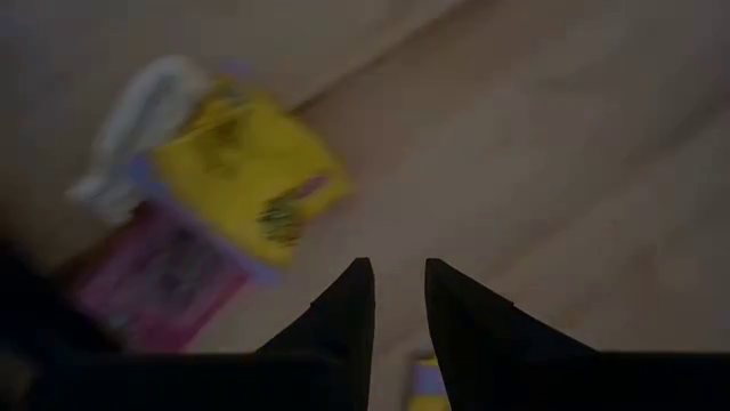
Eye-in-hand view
1. Say the move that gets the fingers lined up with the pink wrapper @ (171, 277). Answer in a sentence.
For a straight-on approach to the pink wrapper @ (171, 277), shift the end effector 0.102m left and 0.034m down.
2. how far ahead of the gripper tips is the pink wrapper @ (171, 277) along its axis
Answer in a sentence.
Counting only the direction the gripper points, the pink wrapper @ (171, 277) is ahead of the jaw tips by 0.054m.
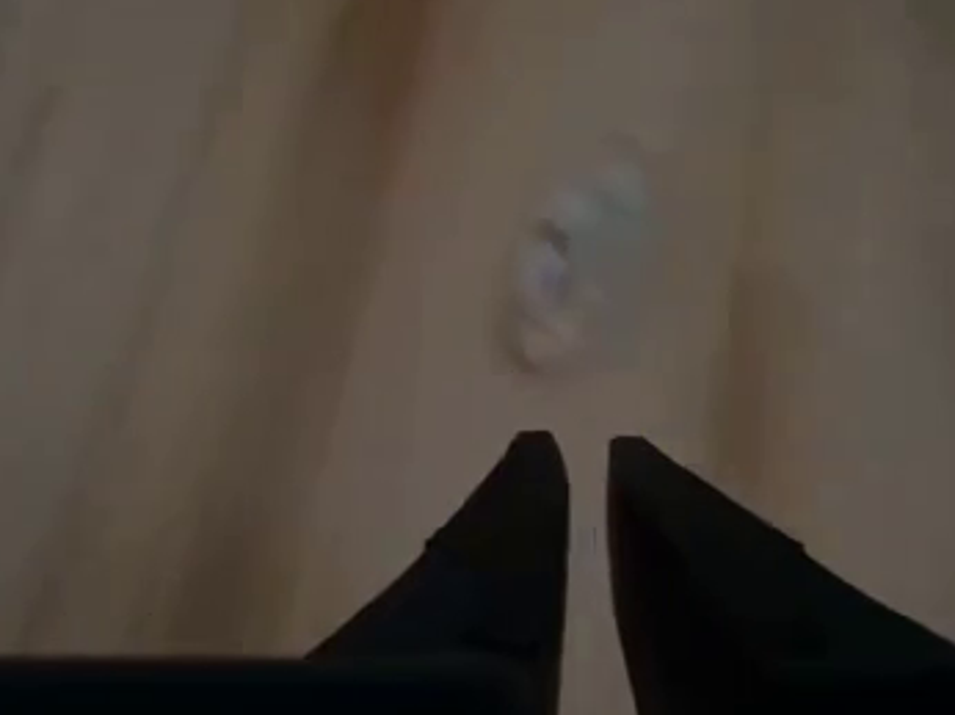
3. how far ahead of the gripper tips is the pale candy @ (569, 291) along its axis
Answer in a sentence.
Counting only the direction the gripper points, the pale candy @ (569, 291) is ahead of the jaw tips by 0.151m.
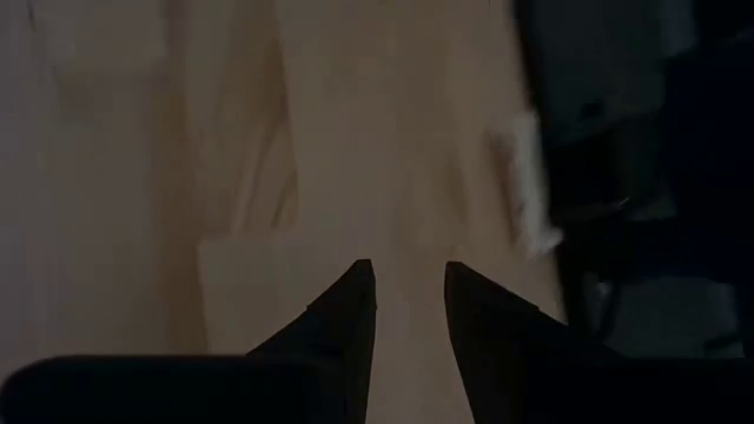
4. how far ahead of the gripper tips is the pale wrapped candy @ (527, 194) along its axis
Answer in a sentence.
Counting only the direction the gripper points, the pale wrapped candy @ (527, 194) is ahead of the jaw tips by 0.108m.
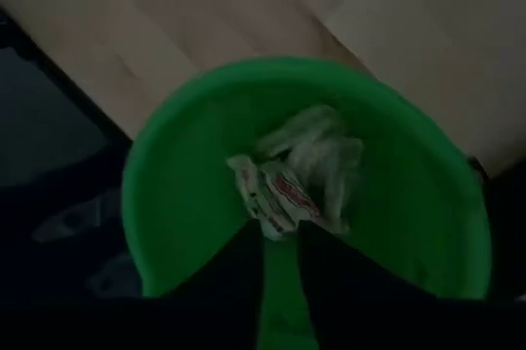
5. how far ahead of the gripper tips is the green bucket @ (171, 194) along its axis
Answer in a sentence.
Counting only the direction the gripper points, the green bucket @ (171, 194) is ahead of the jaw tips by 0.069m.
